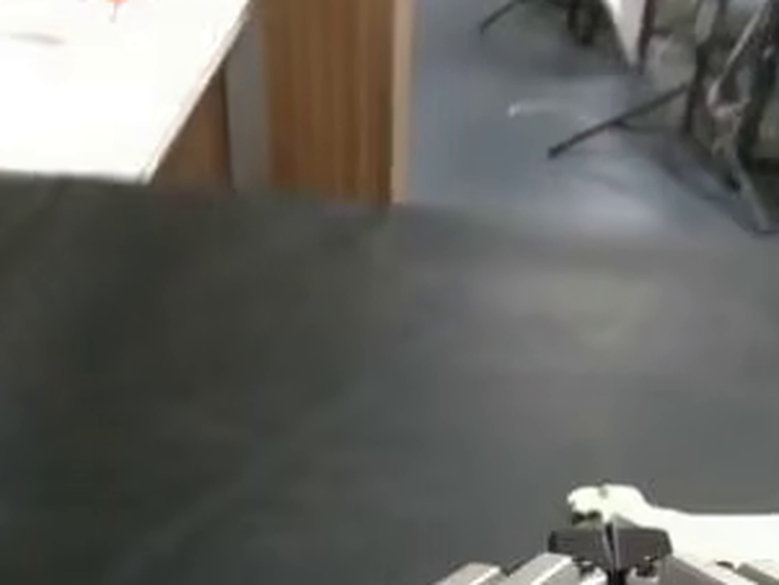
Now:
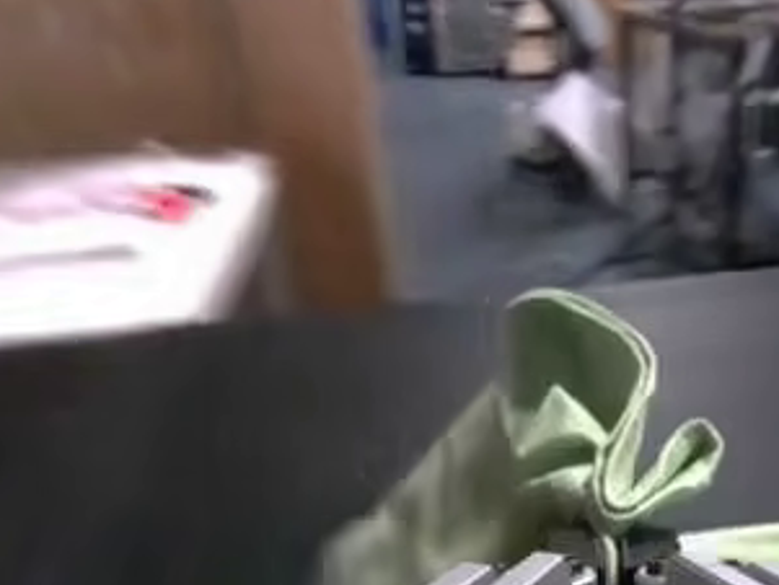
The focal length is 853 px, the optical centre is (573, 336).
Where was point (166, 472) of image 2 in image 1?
[61, 473]
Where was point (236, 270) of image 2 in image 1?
[206, 92]
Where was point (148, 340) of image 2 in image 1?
[65, 202]
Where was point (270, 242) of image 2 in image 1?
[250, 45]
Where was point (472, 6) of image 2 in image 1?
out of view
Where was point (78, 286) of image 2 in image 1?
out of view
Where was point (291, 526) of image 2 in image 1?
out of view
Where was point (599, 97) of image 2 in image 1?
out of view
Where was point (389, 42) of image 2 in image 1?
out of view
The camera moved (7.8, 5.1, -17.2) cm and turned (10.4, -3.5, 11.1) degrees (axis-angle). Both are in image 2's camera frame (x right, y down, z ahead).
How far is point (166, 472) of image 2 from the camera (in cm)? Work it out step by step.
Same point in image 1: (61, 473)
Lens distortion: small
Corrected for the turn = (61, 473) rotated by (-10.4, 3.5, -11.1) degrees = (154, 726)
Parallax in y = 726 - 472 = 254 px
Pixels from centre = 726 - 336 = 390 px
Depth = (focal length * move down - pixels from centre * move ahead) / parallax = (853 * 5.1 - 390 * (-17.2)) / 254 = (4350.3 - (-6708)) / 254 = 11058.3 / 254 = 43.5 cm
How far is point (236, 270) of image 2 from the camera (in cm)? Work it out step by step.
Same point in image 1: (206, 92)
Lens distortion: small
Corrected for the turn = (206, 92) rotated by (-10.4, 3.5, -11.1) degrees = (252, 321)
Parallax in y = 321 - 270 = 51 px
Pixels from centre = 321 - 336 = -15 px
Depth = (focal length * move down - pixels from centre * move ahead) / parallax = (853 * 5.1 - (-15) * (-17.2)) / 51 = (4350.3 - 258) / 51 = 4092.3 / 51 = 80.2 cm
